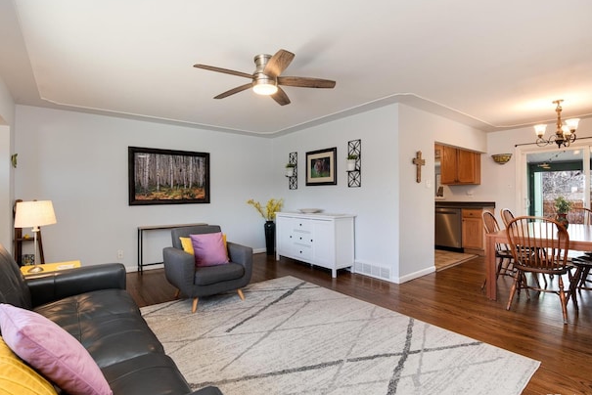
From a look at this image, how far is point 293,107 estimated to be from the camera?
4182mm

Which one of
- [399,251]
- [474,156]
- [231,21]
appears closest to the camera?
[231,21]

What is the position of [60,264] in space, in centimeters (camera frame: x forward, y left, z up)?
(283, 219, -62)

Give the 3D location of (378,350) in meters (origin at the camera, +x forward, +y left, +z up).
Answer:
(2.24, -0.61, -1.13)

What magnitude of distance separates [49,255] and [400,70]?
492 cm

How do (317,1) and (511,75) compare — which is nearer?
(317,1)

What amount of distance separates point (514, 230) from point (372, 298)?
1.64 m

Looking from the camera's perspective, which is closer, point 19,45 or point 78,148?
point 19,45

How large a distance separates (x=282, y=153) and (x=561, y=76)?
166 inches

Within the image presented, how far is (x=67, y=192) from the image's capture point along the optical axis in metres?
4.21

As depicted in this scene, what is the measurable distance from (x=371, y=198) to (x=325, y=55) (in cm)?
228

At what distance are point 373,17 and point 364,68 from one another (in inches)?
32.7

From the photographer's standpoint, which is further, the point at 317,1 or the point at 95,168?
the point at 95,168

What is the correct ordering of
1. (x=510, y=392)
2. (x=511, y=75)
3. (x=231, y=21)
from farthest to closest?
1. (x=511, y=75)
2. (x=231, y=21)
3. (x=510, y=392)

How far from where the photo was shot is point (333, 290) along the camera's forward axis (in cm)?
366

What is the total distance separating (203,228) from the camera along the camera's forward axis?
3597 mm

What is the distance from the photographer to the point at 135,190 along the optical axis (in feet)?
15.4

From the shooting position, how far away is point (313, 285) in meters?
3.84

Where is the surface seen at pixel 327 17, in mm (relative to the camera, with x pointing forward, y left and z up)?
(2082, -215, 1236)

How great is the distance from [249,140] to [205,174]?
116 cm

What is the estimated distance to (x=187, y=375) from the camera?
196 cm

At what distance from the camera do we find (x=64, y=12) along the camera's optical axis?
6.62 feet

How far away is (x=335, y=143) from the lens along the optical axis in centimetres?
491
